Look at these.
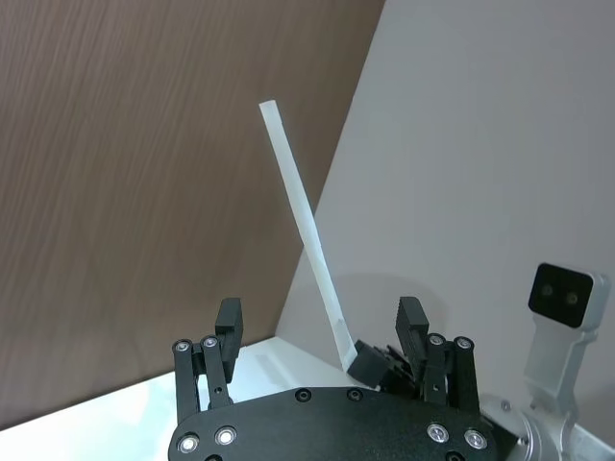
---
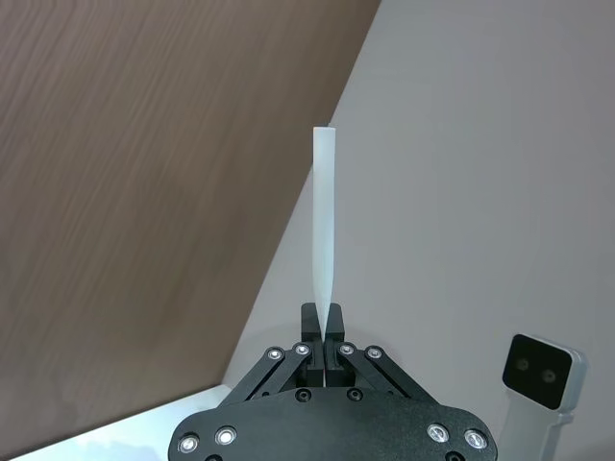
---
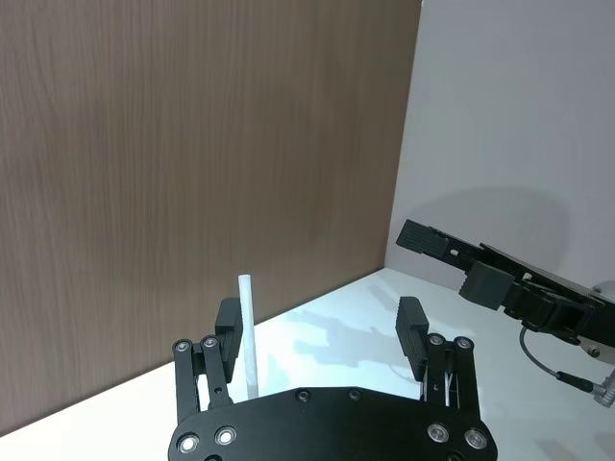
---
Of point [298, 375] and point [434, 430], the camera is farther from point [298, 375].
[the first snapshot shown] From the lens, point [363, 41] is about 77.4cm away.
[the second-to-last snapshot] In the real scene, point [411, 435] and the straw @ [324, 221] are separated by 8.2cm, point to point.
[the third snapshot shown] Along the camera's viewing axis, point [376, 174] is 76.2cm out.
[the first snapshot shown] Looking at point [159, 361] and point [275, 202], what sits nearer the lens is point [159, 361].
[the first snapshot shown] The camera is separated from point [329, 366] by 81.3cm.
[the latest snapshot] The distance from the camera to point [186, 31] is 39.4cm.
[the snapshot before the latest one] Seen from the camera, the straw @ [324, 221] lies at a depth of 15.4cm.
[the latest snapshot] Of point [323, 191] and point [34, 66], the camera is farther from point [323, 191].
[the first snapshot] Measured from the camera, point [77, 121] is 34.8cm away.
